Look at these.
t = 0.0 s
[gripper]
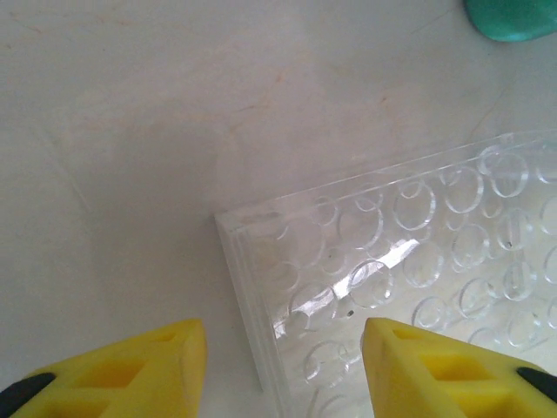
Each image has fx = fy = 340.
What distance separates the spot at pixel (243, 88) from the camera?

About 11.4 cm.

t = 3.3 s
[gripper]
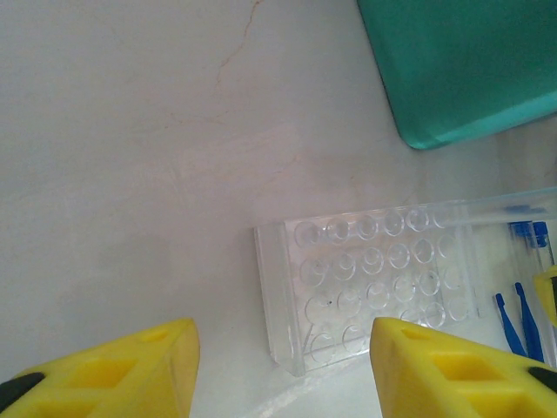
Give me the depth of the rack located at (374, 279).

Approximately 19.4 cm.

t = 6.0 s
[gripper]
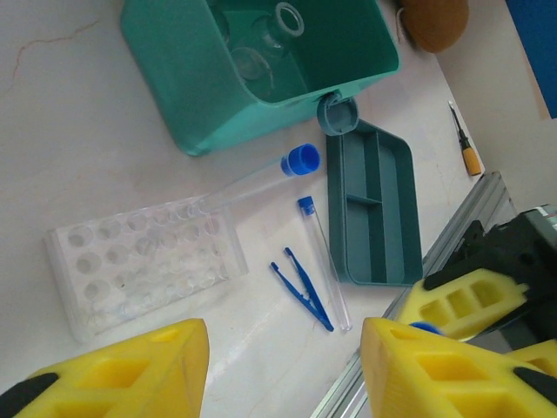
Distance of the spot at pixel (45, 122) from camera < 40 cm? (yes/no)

yes

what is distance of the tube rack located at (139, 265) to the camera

Its depth is about 25.6 cm.

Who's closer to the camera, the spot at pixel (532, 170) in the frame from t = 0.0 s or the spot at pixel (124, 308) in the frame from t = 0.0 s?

The spot at pixel (124, 308) in the frame from t = 0.0 s is in front.

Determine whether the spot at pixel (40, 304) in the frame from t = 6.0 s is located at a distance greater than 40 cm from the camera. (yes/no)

no

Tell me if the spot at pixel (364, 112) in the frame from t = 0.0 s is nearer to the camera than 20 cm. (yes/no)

yes

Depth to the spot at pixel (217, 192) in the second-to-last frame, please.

Approximately 19.5 cm.

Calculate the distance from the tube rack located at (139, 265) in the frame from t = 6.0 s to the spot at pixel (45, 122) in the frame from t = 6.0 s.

They're about 12.9 cm apart.

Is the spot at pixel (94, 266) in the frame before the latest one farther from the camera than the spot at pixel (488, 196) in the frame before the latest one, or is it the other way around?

Looks like the spot at pixel (488, 196) in the frame before the latest one.

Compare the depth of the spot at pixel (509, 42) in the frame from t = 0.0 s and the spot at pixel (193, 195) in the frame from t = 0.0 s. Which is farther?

the spot at pixel (509, 42) in the frame from t = 0.0 s

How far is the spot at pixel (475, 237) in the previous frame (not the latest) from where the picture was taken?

The camera is 26.5 cm from the spot at pixel (475, 237) in the previous frame (not the latest).

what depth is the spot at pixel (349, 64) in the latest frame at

Somewhere near 38.2 cm.

